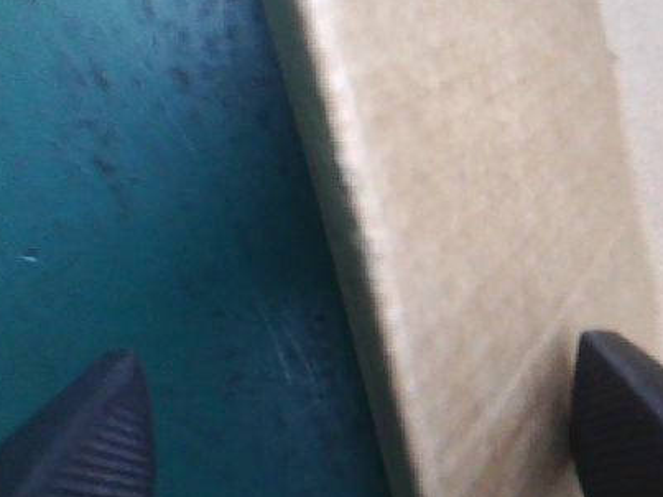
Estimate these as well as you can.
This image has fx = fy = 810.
<question>How far back from the lens is the teal-green cover at (28, 81)?
a: 11.2 cm b: 29.8 cm c: 18.3 cm</question>
<answer>c: 18.3 cm</answer>
<question>Report the depth value at the point at (472, 111).
a: 11.1 cm b: 5.8 cm c: 21.5 cm</question>
<answer>a: 11.1 cm</answer>
<question>How far away does the point at (147, 483) sit from the point where this was shot?
a: 11.8 cm b: 28.8 cm c: 18.4 cm</question>
<answer>a: 11.8 cm</answer>
